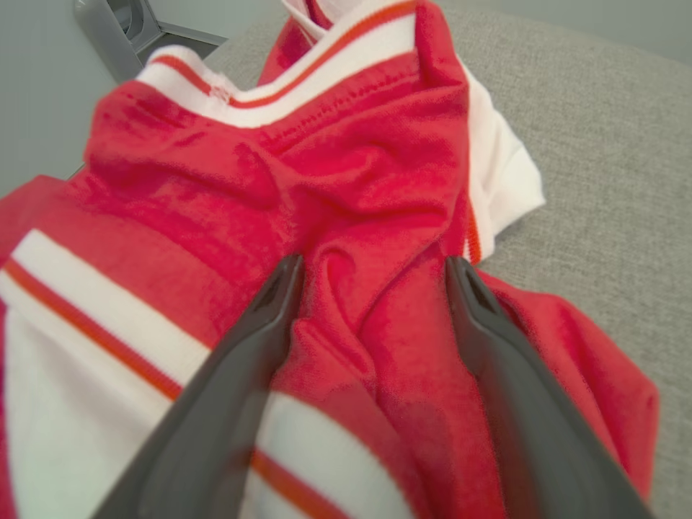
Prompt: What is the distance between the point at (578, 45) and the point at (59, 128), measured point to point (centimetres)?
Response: approx. 54.4 cm

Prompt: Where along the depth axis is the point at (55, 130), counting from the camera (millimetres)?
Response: approx. 429 mm

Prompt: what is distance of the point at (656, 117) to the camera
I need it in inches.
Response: approx. 4.8 in

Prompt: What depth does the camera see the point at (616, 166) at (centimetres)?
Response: approx. 11.3 cm

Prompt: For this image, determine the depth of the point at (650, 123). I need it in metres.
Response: approx. 0.121 m

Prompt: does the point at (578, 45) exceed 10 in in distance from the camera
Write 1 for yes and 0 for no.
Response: 0

